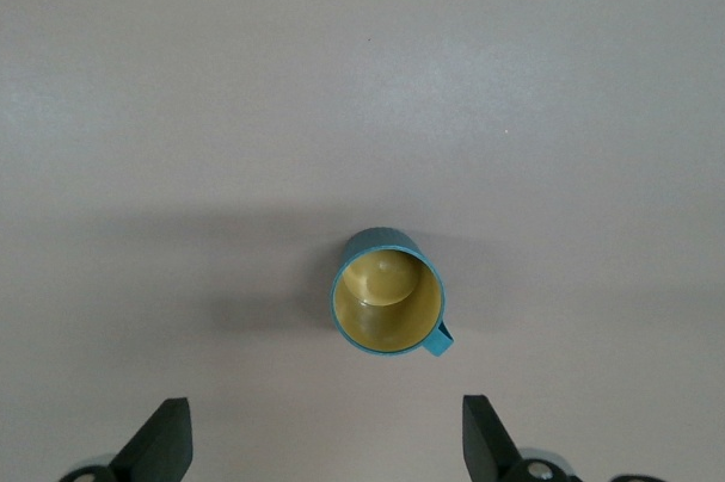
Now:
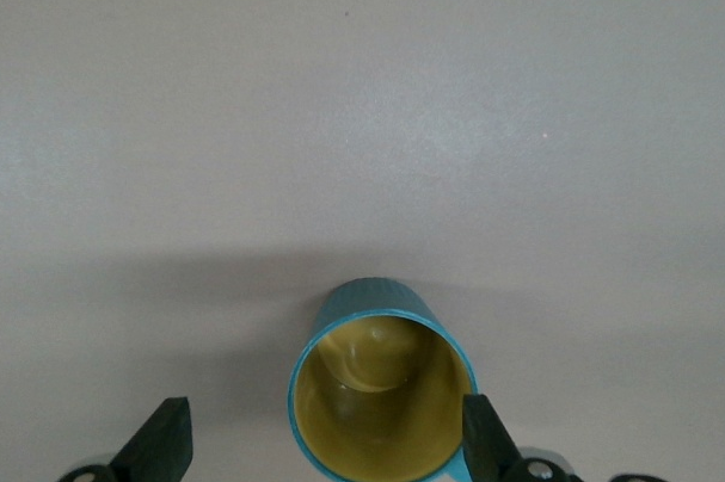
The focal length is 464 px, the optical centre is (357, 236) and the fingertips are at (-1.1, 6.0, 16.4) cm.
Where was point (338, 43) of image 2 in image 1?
[362, 61]
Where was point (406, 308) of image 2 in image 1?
[405, 246]
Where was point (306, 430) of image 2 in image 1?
[341, 321]
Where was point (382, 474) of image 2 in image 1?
[386, 346]
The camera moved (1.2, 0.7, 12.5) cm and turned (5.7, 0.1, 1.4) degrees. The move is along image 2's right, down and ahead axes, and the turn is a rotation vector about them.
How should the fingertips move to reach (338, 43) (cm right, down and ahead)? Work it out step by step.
Same point in image 1: (362, 61)
Lens distortion: small
With the camera's turn undone = (362, 61) rotated by (-5.7, -0.1, -1.4) degrees = (357, 112)
Disparity in y = 112 - 43 = 69 px
Pixels from centre = 112 - 236 = -124 px
Depth = (focal length * move down - pixels from centre * move ahead) / disparity = (464 * 0.7 - (-124) * 12.5) / 69 = (324.8 - (-1550)) / 69 = 1874.8 / 69 = 27.2 cm
Right of the camera = (x - centre x) * depth / focal length = (338 - 357) * 27.2 / 464 = -1.1 cm
Down from the camera = (y - centre y) * depth / focal length = (43 - 236) * 27.2 / 464 = -11.3 cm
Offset = (right, down, depth) - fingertips = (-1.1, -11.3, 27.2) - (-1.1, 6.0, 16.4) = (0.0, -17.3, 10.8) cm
Between the fingers? no
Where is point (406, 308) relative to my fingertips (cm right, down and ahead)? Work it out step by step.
Same point in image 1: (405, 246)
Lens distortion: small
With the camera's turn undone = (405, 246) rotated by (-5.7, -0.1, -1.4) degrees = (405, 291)
Disparity in y = 291 - 308 = -17 px
Pixels from centre = 291 - 236 = 55 px
Depth = (focal length * move down - pixels from centre * move ahead) / disparity = (464 * 0.7 - 55 * 12.5) / (-17) = (324.8 - 687.5) / (-17) = -362.7 / (-17) = 21.3 cm
Right of the camera = (x - centre x) * depth / focal length = (406 - 357) * 21.3 / 464 = 2.2 cm
Down from the camera = (y - centre y) * depth / focal length = (308 - 236) * 21.3 / 464 = 3.3 cm
Offset = (right, down, depth) - fingertips = (2.2, 3.3, 21.3) - (-1.1, 6.0, 16.4) = (3.3, -2.7, 4.9) cm
Between the fingers? no
